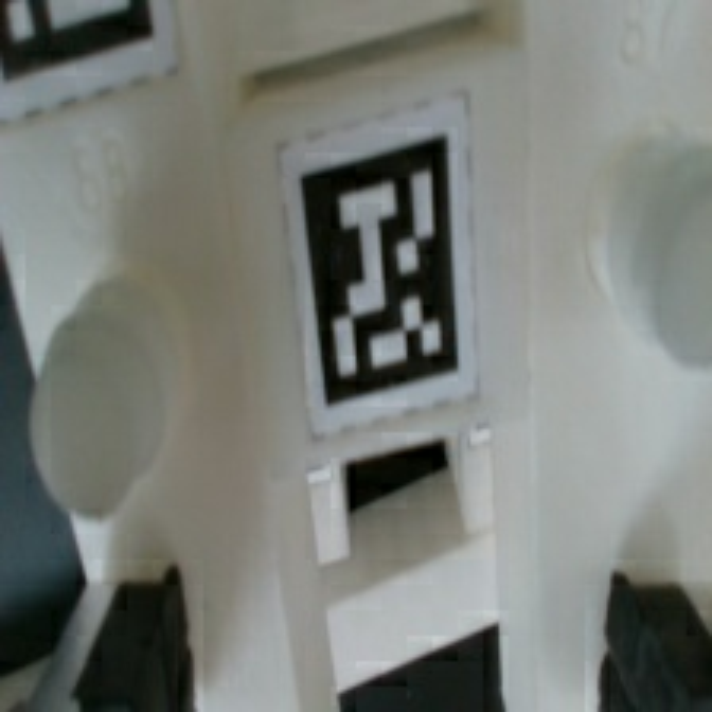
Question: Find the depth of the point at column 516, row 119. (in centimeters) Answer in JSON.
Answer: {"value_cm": 6.7}

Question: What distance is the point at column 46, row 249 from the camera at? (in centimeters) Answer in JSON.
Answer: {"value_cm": 6.1}

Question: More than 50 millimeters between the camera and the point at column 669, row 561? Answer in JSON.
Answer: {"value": true}

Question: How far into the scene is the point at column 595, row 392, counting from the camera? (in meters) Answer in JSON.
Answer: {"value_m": 0.071}

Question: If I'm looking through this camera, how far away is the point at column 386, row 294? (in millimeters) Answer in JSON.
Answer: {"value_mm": 73}

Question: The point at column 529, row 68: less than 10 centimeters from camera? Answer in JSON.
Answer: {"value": true}

